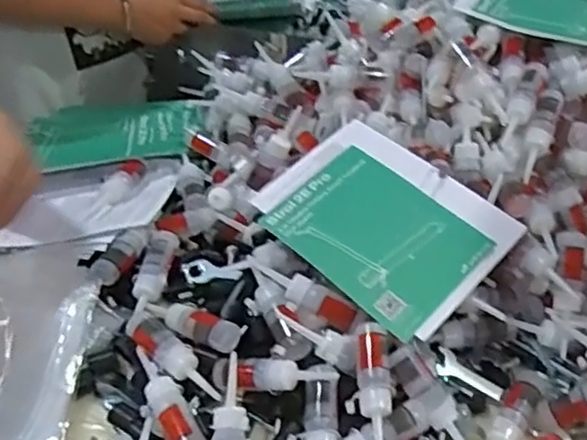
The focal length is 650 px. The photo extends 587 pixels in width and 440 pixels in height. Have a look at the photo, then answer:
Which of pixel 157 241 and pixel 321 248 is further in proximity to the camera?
pixel 157 241

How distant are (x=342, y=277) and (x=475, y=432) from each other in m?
0.170

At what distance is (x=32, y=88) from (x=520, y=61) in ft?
2.107

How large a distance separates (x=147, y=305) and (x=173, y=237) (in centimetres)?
7.5

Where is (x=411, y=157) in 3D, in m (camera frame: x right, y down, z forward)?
(0.114, -0.060, 0.611)

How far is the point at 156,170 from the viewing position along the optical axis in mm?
806

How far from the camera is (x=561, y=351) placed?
54.9cm

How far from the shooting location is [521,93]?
633mm

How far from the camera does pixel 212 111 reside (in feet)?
2.754

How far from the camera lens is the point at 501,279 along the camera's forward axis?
569mm

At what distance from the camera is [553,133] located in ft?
2.025

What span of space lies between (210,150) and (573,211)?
1.409ft

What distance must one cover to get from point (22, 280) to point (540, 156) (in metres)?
0.482

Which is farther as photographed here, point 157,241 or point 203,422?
point 157,241

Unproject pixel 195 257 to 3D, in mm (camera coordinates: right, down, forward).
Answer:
(-94, 38, 650)

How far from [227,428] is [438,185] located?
0.922ft

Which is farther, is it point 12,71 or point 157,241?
point 12,71

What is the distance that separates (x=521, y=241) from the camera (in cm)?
56.5

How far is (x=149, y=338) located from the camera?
0.555m

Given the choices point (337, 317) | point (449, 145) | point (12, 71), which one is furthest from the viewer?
point (12, 71)

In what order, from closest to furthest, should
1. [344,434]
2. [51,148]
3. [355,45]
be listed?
[344,434]
[355,45]
[51,148]

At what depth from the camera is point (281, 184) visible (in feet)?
2.027

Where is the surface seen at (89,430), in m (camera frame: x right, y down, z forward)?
(-0.161, 0.169, 0.537)
